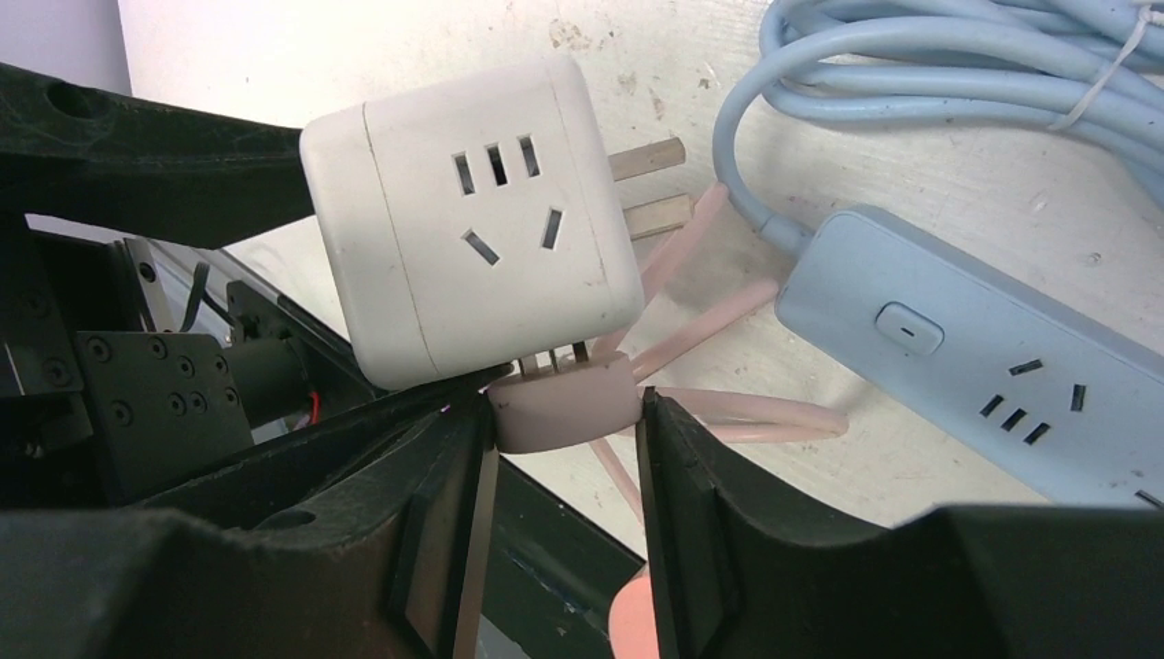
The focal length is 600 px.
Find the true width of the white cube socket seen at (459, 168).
roughly 5.2 centimetres

